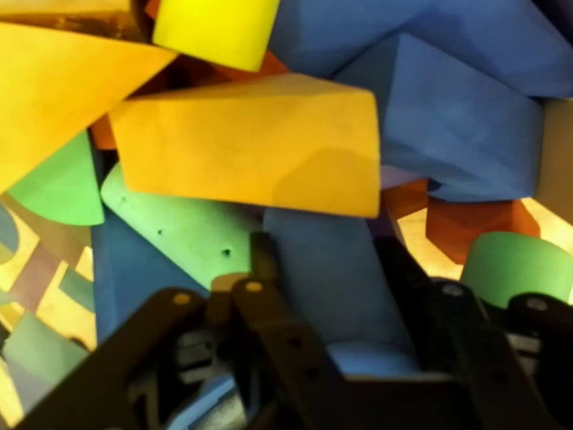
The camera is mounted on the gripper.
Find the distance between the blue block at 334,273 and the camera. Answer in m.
About 0.139 metres.
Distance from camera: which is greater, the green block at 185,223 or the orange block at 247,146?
The green block.
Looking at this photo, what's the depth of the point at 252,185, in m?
About 0.153 metres.
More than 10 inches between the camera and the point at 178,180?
No.
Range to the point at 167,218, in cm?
About 18.7 centimetres.
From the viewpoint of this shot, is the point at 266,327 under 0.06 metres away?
No.
